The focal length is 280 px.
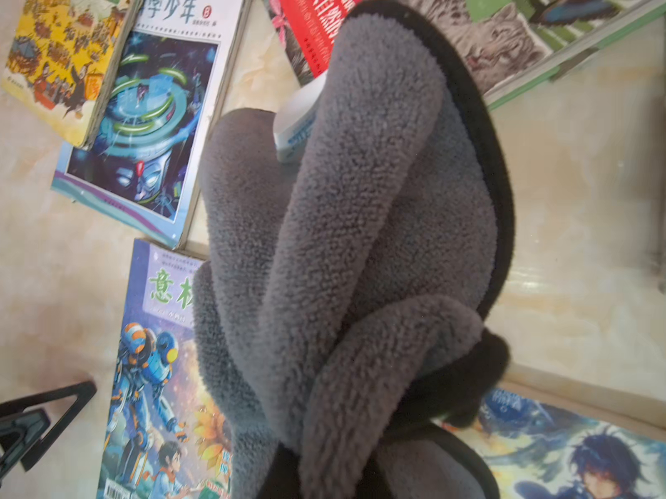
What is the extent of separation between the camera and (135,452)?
0.275m

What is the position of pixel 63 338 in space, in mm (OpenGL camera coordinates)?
(-307, -94, -301)

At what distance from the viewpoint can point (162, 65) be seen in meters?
0.259

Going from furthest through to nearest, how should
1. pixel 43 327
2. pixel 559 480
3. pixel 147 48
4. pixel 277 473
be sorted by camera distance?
pixel 43 327 → pixel 147 48 → pixel 559 480 → pixel 277 473

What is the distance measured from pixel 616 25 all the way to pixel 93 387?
19.58 inches

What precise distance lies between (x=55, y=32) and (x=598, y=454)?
1.931 feet

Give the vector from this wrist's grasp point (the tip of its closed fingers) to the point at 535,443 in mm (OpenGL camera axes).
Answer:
(129, -62, -86)

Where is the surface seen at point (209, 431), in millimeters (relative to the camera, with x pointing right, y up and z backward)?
(-114, -155, -253)

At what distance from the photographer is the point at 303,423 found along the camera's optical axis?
2.46 inches

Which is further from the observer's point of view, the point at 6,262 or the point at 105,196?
the point at 6,262

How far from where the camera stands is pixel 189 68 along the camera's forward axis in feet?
0.820

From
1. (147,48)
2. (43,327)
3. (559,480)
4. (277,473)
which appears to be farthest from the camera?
(43,327)

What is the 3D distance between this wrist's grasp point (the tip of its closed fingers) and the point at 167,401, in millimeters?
247

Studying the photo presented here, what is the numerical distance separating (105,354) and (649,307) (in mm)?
452

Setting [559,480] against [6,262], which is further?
[6,262]

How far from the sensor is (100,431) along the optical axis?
28.8 cm

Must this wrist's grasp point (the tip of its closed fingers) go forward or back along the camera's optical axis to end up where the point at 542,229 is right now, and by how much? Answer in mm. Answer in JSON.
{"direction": "forward", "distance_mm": 98}

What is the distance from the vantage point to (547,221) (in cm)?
19.3

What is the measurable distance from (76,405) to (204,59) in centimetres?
34.3

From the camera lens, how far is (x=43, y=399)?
0.258 metres

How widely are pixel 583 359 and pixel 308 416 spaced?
210 mm

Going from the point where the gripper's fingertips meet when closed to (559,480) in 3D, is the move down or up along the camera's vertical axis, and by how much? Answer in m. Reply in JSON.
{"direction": "down", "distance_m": 0.080}

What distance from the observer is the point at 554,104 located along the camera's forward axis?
0.191 meters

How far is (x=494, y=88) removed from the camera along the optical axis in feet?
0.558

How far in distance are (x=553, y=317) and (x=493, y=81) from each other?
0.145 metres

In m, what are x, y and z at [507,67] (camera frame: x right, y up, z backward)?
(0.102, 0.100, -0.169)

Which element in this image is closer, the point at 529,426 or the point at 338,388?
the point at 338,388
